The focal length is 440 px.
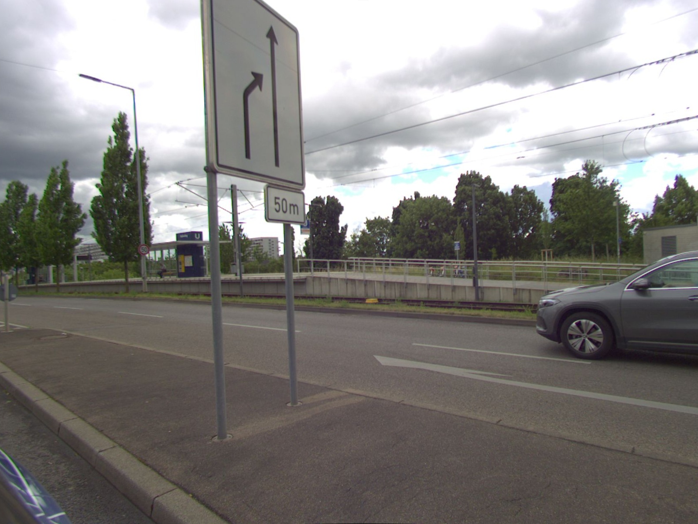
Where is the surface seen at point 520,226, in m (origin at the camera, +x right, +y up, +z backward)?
(18.25, 3.66, -45.41)

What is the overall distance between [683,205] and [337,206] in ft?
123

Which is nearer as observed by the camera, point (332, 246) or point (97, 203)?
point (97, 203)

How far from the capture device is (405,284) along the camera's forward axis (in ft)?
65.8

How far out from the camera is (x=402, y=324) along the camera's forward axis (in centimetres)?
1077

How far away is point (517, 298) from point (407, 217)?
27.5 m

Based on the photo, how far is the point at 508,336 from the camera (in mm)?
8737

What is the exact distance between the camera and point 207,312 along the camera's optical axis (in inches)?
607

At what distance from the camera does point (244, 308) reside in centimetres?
1633

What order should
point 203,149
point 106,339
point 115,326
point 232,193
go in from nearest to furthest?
point 203,149 → point 106,339 → point 115,326 → point 232,193

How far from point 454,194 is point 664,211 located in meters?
19.8

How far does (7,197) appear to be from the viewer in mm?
40803

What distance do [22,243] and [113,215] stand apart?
645 inches

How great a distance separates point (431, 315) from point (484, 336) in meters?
2.79

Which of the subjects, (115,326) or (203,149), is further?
(115,326)

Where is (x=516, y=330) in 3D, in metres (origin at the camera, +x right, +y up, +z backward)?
(3.66, -1.46, -9.36)

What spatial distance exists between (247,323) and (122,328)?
3167mm

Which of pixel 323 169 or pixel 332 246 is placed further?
pixel 332 246

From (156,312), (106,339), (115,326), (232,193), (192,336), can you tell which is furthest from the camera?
(232,193)

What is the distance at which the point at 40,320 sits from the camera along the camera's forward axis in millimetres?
14276

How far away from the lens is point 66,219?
33.1 metres

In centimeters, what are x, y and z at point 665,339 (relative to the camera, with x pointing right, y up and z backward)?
(434, -102, -579)

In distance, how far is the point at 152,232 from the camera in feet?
90.0
